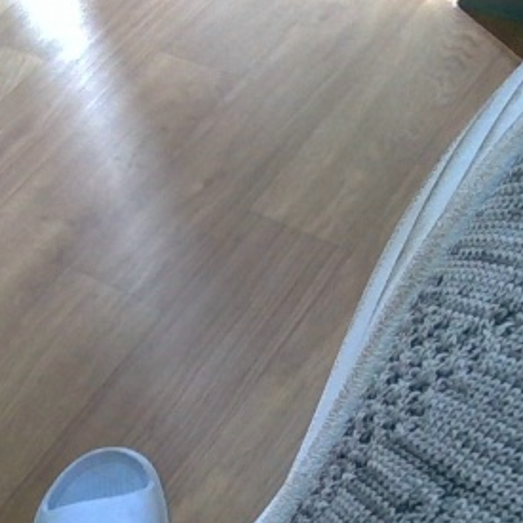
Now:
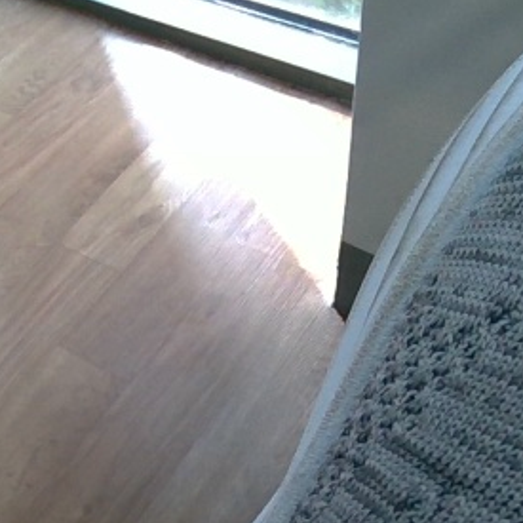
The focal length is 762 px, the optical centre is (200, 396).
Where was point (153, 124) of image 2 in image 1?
hidden
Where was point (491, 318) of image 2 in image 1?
on the gripper
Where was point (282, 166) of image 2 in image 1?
hidden
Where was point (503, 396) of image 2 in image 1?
on the gripper
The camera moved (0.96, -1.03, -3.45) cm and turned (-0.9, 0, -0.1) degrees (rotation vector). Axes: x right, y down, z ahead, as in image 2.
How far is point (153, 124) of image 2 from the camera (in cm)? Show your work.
Same point in image 1: hidden, so can't triangulate
Depth ≈ 108.1 cm
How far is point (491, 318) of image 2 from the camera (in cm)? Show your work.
Same point in image 1: it moves with the camera, so can't triangulate
Depth ≈ 8.7 cm
